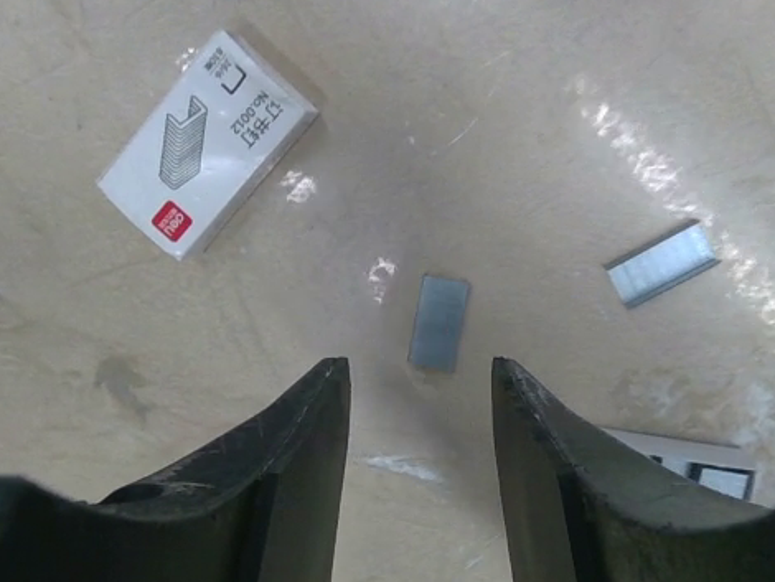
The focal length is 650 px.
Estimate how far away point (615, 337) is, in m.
0.180
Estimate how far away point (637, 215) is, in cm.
17.2
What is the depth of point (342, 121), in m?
0.176
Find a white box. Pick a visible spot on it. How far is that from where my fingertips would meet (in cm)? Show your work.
Where the fingertips would meet: at (419, 373), depth ≈ 14.9 cm
White box: at (223, 127), depth ≈ 16.4 cm
Ahead = object depth - fingertip depth = 16.4 - 14.9 = 1.5 cm
Right of the fingertips ≈ -5.0 cm
Down from the fingertips ≈ -6.0 cm
Straight-line distance = √(ahead² + right² + down²) = √(1.5² + (-5.0)² + (-6.0)²) = 8.0 cm
